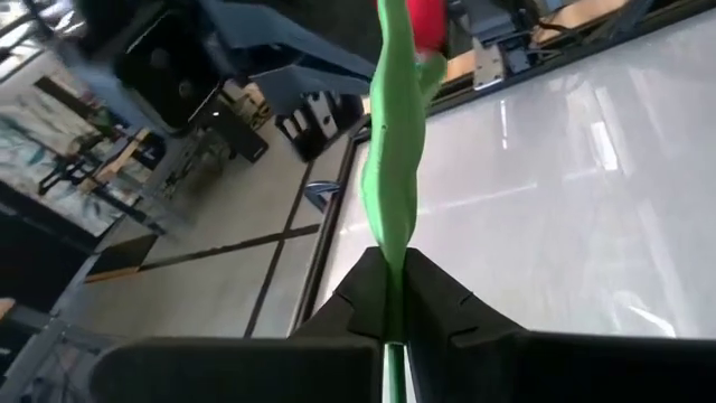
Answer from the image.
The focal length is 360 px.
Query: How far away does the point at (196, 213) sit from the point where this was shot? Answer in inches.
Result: Roughly 137.8 inches
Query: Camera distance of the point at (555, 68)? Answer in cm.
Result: Roughly 59.5 centimetres
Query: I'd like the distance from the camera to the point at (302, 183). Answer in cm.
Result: Roughly 267.8 centimetres
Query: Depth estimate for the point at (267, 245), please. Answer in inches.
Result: Roughly 95.6 inches
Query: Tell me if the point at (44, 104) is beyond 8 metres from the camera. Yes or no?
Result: No
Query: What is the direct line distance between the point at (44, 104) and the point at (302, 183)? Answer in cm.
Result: Roughly 325.2 centimetres
